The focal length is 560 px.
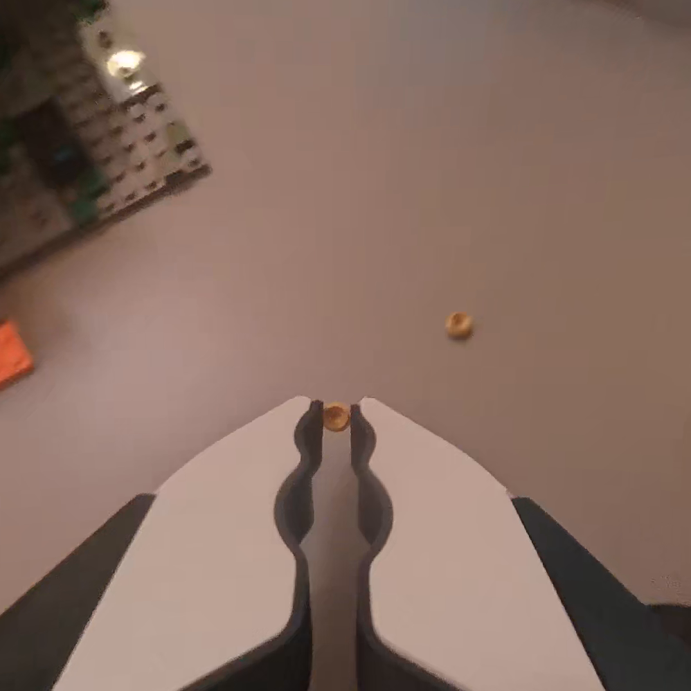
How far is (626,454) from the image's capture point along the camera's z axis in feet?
0.55

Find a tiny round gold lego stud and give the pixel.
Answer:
[334,417]

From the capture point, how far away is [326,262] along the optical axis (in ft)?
0.62

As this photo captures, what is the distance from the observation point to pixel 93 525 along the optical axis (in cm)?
15.9

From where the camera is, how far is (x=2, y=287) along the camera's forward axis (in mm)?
187

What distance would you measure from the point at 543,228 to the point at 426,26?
0.09 m

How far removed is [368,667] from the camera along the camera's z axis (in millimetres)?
65

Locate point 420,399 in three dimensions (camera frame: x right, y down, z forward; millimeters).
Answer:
(23, 19, 173)

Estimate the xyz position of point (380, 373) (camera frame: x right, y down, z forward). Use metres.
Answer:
(0.011, 0.011, 0.176)

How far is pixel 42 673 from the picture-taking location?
0.06 m

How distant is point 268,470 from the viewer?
0.319 feet

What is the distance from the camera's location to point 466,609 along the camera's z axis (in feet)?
0.23

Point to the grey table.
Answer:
[540,500]
